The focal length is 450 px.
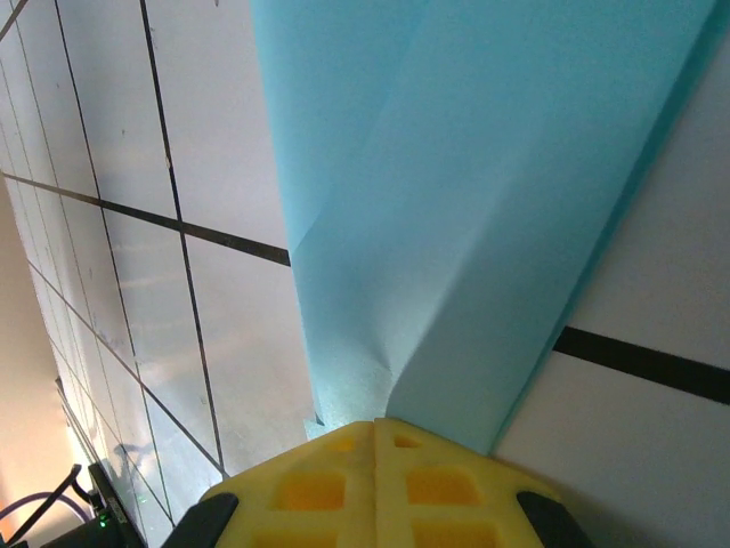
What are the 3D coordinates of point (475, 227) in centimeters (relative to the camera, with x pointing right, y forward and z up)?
(1.6, 6.6, 0.7)

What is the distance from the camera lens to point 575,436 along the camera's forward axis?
0.204 ft

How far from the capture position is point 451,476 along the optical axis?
0.07 meters

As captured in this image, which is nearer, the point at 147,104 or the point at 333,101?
the point at 333,101

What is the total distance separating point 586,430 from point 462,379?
0.066 feet

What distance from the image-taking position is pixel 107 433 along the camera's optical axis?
0.40 meters

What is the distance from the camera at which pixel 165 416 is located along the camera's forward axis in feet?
0.74

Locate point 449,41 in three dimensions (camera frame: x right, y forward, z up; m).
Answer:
(0.011, 0.060, 0.032)

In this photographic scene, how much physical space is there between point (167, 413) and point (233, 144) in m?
0.17

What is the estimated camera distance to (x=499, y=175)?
0.06 metres

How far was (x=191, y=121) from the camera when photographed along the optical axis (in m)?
0.12

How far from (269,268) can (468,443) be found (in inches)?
2.46

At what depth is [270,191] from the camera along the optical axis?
0.10 meters

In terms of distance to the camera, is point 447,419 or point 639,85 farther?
point 447,419

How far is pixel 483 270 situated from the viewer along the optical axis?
0.07 meters

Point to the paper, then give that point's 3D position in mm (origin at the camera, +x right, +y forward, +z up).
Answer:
(479,206), at (16, 64, 10)

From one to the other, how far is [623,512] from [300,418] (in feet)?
0.26

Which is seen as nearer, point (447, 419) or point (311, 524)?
point (311, 524)
